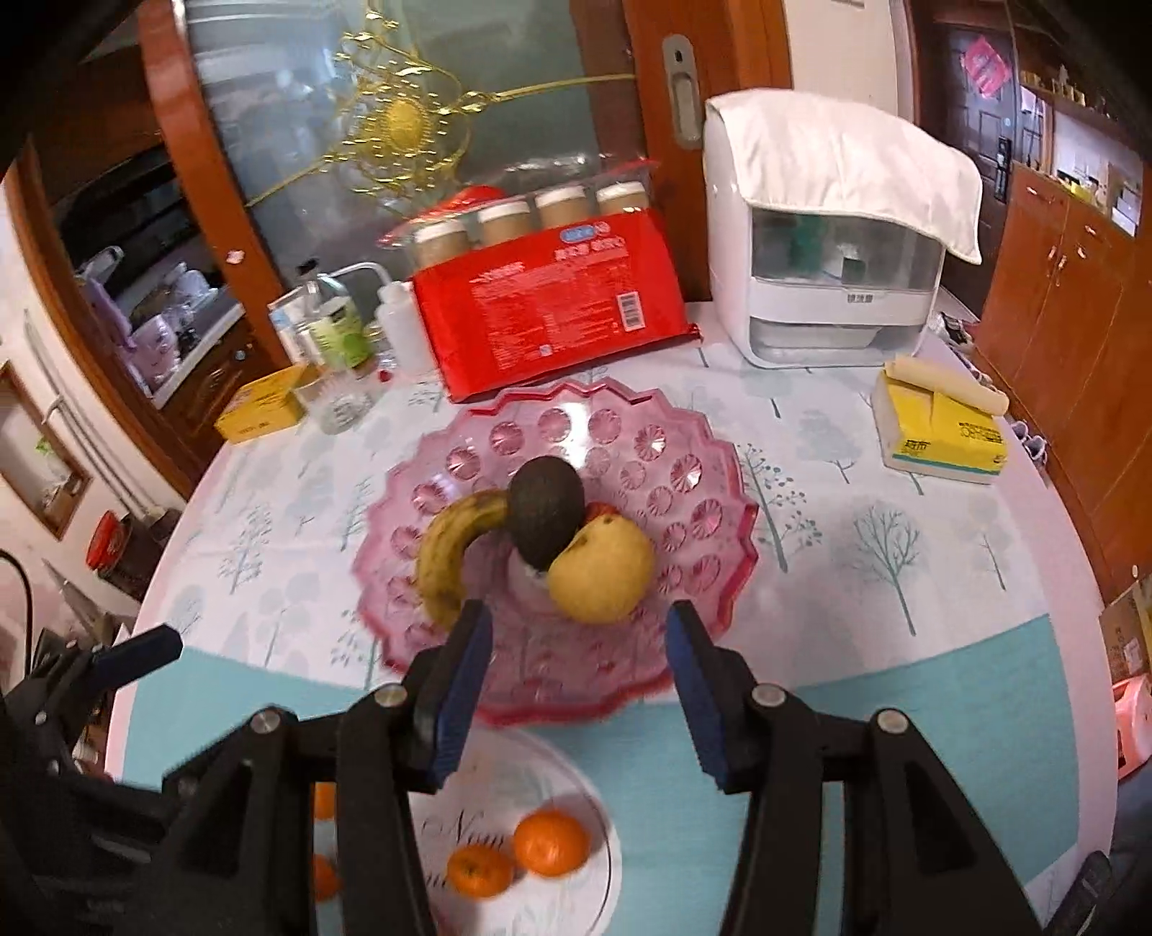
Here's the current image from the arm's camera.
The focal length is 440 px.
### If I'm looking through this camera, how far away is the yellow pear at column 605, row 569? No need to be exact. Answer in a sentence.
Seen from the camera, the yellow pear at column 605, row 569 lies at a depth of 26 centimetres.

### Can you estimate how wide the yellow pear at column 605, row 569 actually is? No need to be exact. Answer in a sentence.
To fit around the yellow pear at column 605, row 569, the fingers should spread 7 centimetres.

### Between the white plate at column 568, row 807 and the banana at column 449, row 555, how far is it? No need to be exact. Answer in a sentence.
The direct distance between the banana at column 449, row 555 and the white plate at column 568, row 807 works out to 19 centimetres.

### what's the real distance the yellow pear at column 605, row 569 to the dark avocado at column 546, row 512
No need to be exact. Answer in a sentence.
The segment joining the yellow pear at column 605, row 569 and the dark avocado at column 546, row 512 has a length of 6 centimetres.

### How far is the dark avocado at column 546, row 512 from me, looking through this camera? No need to be exact. Answer in a sentence.
In this image, the depth of the dark avocado at column 546, row 512 is roughly 30 centimetres.

